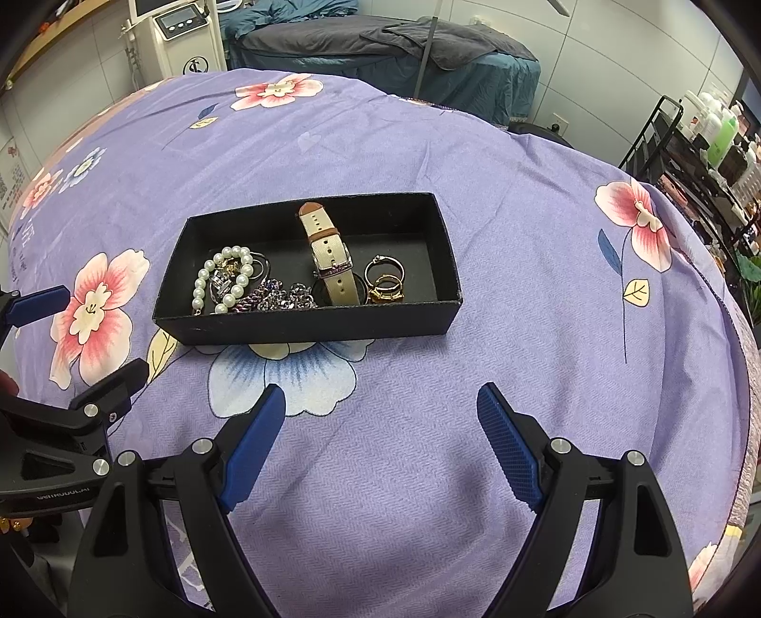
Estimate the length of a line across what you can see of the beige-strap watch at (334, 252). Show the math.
Physical size ≈ 1.9 cm
Opposite edges: (313, 259), (347, 248)
Size in the image = √((347 - 313)² + (259 - 248)²) = 36 px
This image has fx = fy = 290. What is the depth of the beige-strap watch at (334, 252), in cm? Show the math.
Depth = focal length × physical size / size in the image = 290 × 1.9 / 36 = 15.3 cm
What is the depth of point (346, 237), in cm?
22.9
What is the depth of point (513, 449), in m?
0.075
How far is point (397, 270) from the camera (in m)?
0.215
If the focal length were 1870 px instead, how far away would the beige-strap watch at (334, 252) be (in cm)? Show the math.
Depth = focal length × physical size / size in the image = 1870 × 1.9 / 36 = 98.7 cm
